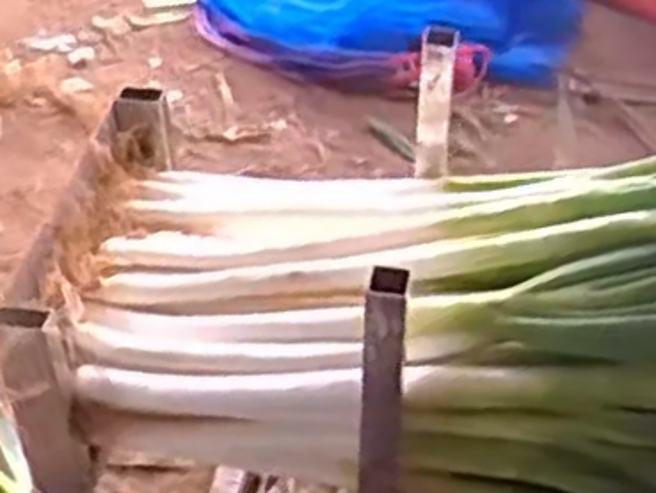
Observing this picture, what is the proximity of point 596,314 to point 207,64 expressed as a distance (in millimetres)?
889

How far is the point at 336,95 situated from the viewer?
141.6cm

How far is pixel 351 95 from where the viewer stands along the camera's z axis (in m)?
1.412

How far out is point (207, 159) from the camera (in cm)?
140.4

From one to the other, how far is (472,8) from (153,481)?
0.703m

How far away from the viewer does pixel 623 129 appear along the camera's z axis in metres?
1.306

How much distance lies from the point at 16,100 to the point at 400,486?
0.858 m

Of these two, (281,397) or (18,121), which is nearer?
(281,397)

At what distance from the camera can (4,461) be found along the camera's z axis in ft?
3.469

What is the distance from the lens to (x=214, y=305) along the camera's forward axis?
2.767 feet

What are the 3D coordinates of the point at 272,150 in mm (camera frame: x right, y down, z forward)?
(-66, -116, 1406)

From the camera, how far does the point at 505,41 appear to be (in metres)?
1.385

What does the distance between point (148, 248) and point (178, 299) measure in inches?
2.74

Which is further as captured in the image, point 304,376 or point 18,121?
point 18,121

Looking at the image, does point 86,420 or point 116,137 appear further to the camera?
point 116,137

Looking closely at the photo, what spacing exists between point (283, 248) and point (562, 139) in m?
0.562

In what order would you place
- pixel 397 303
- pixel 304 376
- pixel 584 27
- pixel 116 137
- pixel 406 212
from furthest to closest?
pixel 584 27 > pixel 116 137 > pixel 406 212 > pixel 304 376 > pixel 397 303

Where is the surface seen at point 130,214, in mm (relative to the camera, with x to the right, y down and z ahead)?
(-157, -26, 933)

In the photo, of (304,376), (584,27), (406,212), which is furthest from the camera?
(584,27)

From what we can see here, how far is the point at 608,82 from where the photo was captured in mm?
1349

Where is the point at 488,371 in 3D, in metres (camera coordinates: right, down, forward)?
(0.103, 0.080, 0.755)

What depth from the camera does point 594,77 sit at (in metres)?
1.360

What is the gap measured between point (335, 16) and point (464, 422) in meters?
0.794
